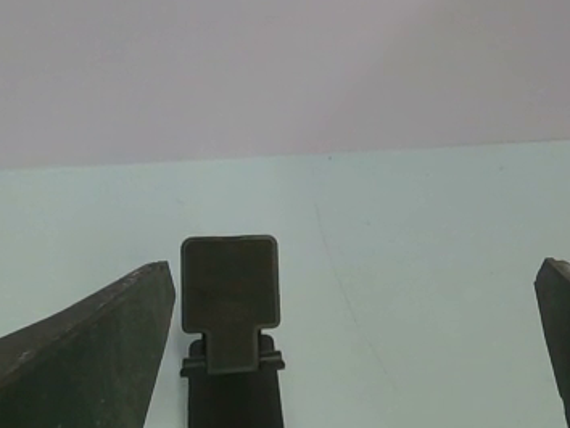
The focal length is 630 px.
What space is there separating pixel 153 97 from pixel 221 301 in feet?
1.064

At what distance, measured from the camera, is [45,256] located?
62.4cm

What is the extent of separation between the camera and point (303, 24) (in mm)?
666

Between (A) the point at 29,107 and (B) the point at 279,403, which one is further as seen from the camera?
(A) the point at 29,107

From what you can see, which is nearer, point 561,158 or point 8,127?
point 8,127

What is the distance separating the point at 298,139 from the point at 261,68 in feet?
0.343

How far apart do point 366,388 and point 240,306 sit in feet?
0.448

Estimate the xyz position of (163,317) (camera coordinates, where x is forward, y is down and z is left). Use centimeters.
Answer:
(14.7, 2.3, 2.7)

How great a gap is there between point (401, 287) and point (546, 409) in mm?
170

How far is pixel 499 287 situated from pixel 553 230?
0.122 metres

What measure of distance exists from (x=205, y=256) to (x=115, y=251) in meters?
0.208

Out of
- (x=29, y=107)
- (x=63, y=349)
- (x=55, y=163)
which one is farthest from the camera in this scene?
(x=55, y=163)

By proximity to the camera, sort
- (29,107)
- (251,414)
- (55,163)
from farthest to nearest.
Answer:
1. (55,163)
2. (29,107)
3. (251,414)

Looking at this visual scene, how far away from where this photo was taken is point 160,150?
74.0cm

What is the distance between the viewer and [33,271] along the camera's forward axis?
2.004ft

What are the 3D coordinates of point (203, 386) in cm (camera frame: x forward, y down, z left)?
(50.3, 13.3, 6.1)

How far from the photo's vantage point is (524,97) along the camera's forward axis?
76.4 centimetres

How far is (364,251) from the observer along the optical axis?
0.638m

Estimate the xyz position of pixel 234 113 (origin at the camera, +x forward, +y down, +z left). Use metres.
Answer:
(0.723, -0.115, 0.056)

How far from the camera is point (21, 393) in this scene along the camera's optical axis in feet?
0.292

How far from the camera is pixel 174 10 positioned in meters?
0.639

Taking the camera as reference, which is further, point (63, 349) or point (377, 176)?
point (377, 176)

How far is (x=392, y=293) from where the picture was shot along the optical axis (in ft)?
1.947
